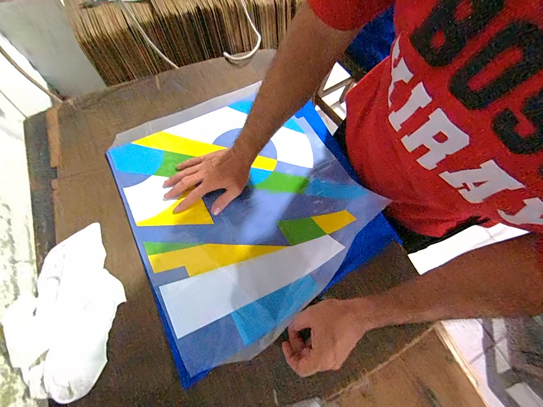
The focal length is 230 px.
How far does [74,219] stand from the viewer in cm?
45.6

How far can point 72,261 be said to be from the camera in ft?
1.38

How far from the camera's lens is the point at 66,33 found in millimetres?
703

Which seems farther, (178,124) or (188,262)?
(178,124)

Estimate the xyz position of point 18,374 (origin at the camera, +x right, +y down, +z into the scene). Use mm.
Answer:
(-354, 241, 326)

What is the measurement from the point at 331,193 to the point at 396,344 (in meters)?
0.29

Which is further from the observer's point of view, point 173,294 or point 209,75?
point 209,75

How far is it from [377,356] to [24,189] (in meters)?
0.74

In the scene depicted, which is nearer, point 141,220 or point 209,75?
point 141,220

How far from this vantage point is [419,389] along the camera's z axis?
0.39 metres

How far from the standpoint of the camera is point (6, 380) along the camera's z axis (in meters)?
0.31

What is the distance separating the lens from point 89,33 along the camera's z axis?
1.989 feet

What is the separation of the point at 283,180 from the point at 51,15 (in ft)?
2.61

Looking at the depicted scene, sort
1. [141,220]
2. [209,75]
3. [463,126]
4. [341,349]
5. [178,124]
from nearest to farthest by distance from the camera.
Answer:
1. [463,126]
2. [341,349]
3. [141,220]
4. [178,124]
5. [209,75]

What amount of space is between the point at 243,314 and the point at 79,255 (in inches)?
12.51

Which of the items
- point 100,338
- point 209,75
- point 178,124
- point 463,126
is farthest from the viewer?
point 209,75

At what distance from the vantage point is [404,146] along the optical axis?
0.29 m

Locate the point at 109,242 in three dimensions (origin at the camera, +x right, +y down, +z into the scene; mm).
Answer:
(-309, 75, 443)

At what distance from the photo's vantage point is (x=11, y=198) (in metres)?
0.43

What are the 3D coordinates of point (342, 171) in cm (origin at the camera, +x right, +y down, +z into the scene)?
(15.8, -7.2, 51.9)

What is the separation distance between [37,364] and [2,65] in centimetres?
68.1

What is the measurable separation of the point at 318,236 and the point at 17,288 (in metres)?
0.51

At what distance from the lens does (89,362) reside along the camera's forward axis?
0.36 metres
